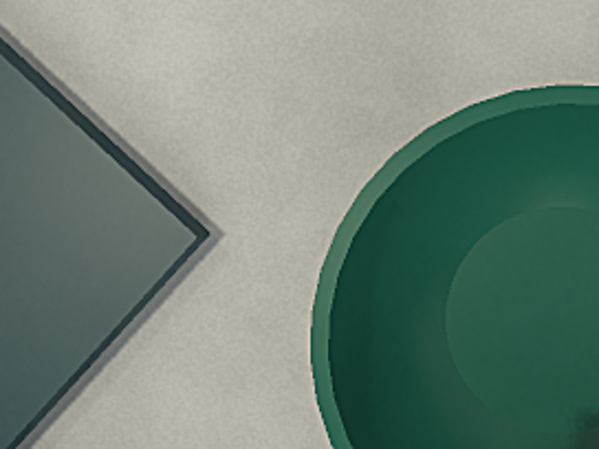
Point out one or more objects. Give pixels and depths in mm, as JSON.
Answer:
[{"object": "bowl", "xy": [573, 342], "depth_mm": 182}]

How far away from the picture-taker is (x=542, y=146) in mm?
170

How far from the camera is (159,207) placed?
7.52 inches

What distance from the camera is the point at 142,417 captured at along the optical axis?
0.205 metres

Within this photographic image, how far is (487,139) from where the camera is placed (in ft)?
0.543

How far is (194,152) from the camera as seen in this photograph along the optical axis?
19.8cm

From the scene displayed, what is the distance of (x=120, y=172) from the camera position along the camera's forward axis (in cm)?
19.2

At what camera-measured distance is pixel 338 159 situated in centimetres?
19.3
